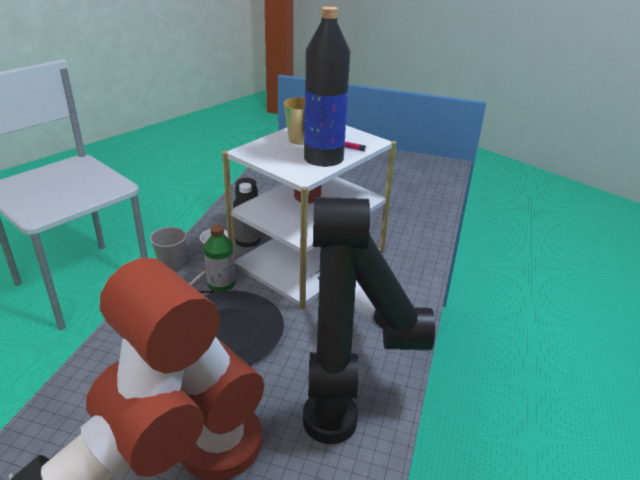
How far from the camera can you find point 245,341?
3.954 ft

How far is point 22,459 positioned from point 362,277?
649mm

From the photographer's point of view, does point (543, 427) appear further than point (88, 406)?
Yes

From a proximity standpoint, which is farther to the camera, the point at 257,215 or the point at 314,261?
the point at 314,261

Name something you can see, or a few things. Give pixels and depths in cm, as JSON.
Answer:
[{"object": "bottle", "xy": [326, 92], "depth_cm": 112.7}]

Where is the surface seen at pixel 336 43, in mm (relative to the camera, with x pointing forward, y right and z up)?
(1088, 31, 374)

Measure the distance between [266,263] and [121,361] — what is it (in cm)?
69.8

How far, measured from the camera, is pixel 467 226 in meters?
2.87

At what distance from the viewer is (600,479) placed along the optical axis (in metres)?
1.70

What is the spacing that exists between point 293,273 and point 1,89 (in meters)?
1.38

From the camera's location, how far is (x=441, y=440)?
180.0cm

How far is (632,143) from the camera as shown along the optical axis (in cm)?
302.9

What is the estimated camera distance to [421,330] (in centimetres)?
98.5

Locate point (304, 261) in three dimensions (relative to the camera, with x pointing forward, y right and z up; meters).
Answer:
(1.228, -0.033, -0.046)

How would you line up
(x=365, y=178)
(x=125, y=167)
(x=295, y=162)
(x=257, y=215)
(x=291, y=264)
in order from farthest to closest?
1. (x=125, y=167)
2. (x=365, y=178)
3. (x=291, y=264)
4. (x=257, y=215)
5. (x=295, y=162)

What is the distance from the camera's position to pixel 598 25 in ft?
9.58

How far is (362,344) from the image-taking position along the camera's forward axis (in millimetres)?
1214

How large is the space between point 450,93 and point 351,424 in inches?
120.04
